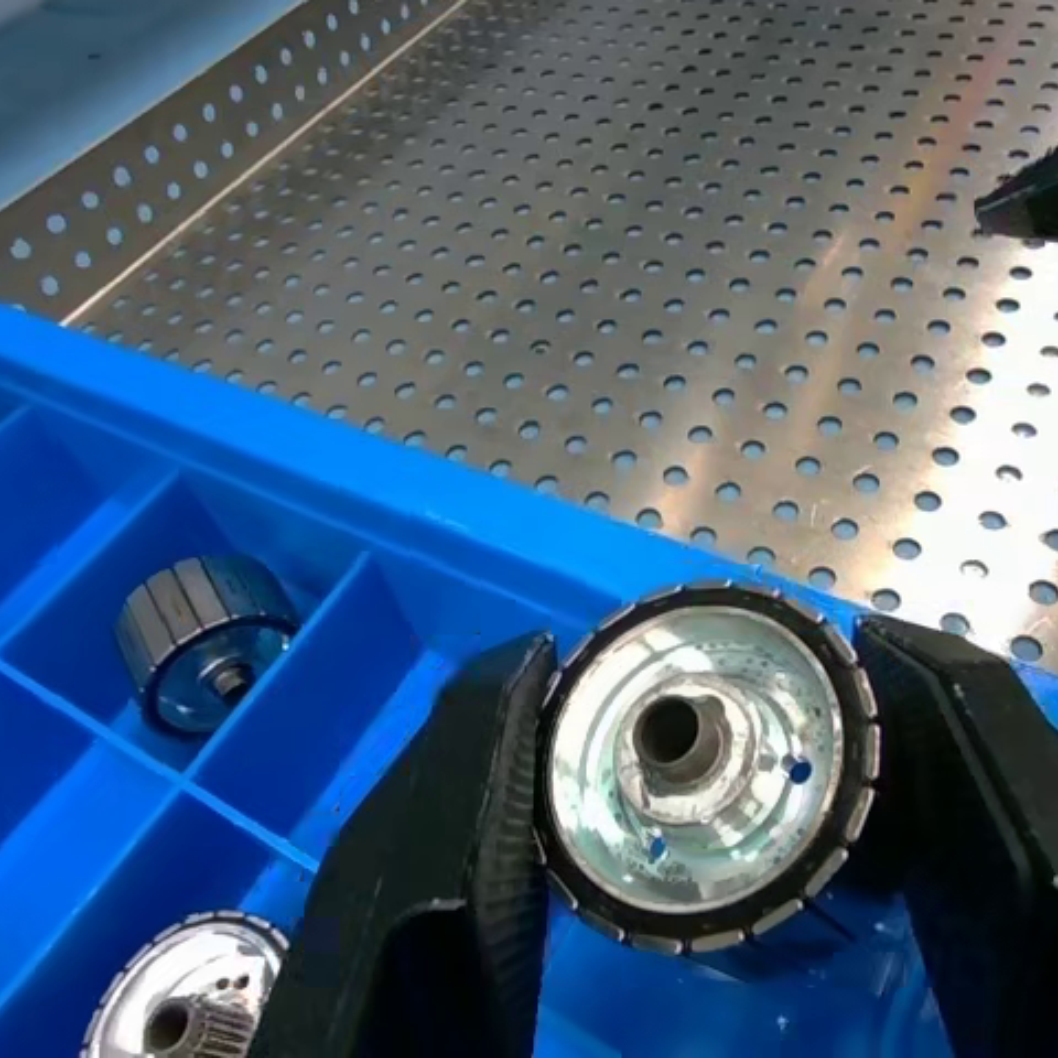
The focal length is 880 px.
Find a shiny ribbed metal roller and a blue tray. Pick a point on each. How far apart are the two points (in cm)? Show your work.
Shiny ribbed metal roller: at (713, 748), depth ≈ 8.5 cm
Blue tray: at (76, 827), depth ≈ 17.9 cm
Offset across the image ≈ 12.9 cm
Depth offset = 17.9 - 8.5 = 9.4 cm
Total distance = sqrt(offset across the image^2 + depth offset^2) = sqrt(12.9^2 + 9.4^2) = 16.0 cm
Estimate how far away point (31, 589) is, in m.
0.21
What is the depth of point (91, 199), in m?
0.33
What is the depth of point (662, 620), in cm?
9.8
